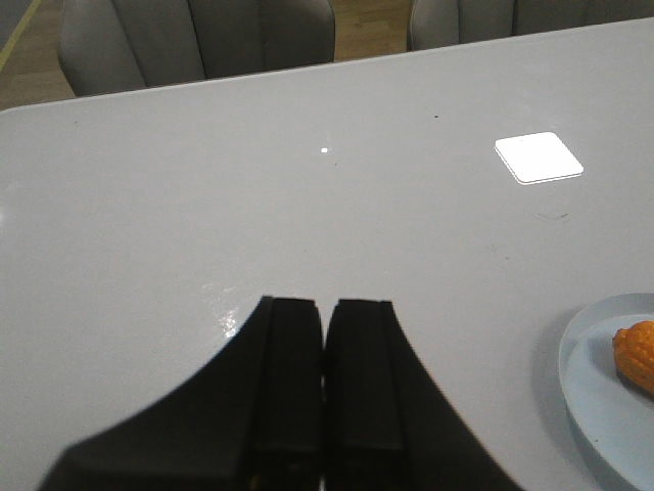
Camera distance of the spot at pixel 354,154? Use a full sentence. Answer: From the viewpoint of this photo, the spot at pixel 354,154 is 0.629 m away.
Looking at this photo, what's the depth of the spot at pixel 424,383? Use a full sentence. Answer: The spot at pixel 424,383 has a depth from the camera of 0.087 m.
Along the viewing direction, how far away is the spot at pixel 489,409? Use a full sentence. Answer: The camera's distance to the spot at pixel 489,409 comes out to 0.391 m.
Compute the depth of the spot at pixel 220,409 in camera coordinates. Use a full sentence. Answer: From where the picture was taken, the spot at pixel 220,409 is about 0.074 m away.
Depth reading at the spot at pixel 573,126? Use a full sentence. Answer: The spot at pixel 573,126 appears at a camera distance of 0.648 m.
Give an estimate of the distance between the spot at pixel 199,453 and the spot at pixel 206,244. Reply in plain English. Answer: Straight-line distance, the spot at pixel 199,453 to the spot at pixel 206,244: 0.479 m.
